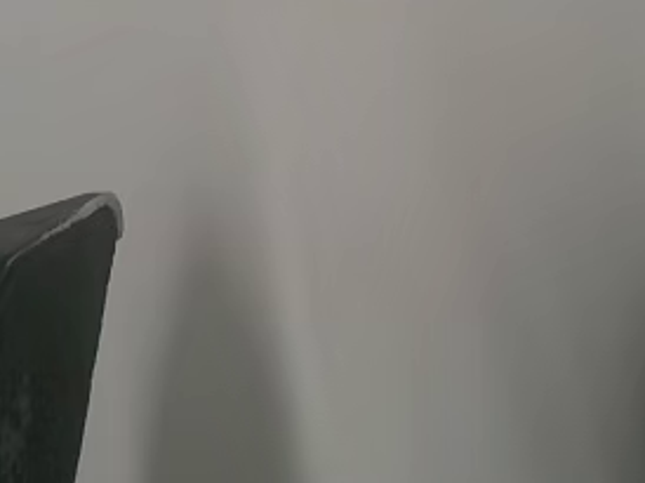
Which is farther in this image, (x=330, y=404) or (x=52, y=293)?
(x=330, y=404)

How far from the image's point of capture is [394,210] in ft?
0.375

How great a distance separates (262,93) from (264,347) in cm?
3.3

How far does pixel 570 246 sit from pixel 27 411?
0.064 meters

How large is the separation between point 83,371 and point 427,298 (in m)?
0.042

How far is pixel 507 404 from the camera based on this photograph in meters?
0.107

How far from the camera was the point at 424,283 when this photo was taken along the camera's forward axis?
112 mm

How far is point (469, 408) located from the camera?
107 millimetres

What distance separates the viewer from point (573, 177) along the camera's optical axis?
4.42 inches

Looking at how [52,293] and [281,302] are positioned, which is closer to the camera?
[52,293]

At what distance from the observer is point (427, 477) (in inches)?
4.17

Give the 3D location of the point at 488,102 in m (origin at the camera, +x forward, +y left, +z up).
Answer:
(0.116, -0.021, 0.018)

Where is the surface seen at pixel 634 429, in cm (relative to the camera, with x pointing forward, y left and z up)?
(10.4, -3.5, -2.1)

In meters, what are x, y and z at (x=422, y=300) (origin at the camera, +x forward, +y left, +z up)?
(0.112, -0.012, -0.007)

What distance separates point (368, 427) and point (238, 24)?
55 mm

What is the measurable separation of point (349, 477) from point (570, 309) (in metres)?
0.032

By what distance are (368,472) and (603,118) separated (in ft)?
0.167

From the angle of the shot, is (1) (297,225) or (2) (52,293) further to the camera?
(1) (297,225)

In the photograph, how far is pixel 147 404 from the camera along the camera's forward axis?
0.113 meters

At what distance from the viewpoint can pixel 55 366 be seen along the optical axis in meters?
0.082

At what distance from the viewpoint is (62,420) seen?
0.084 meters
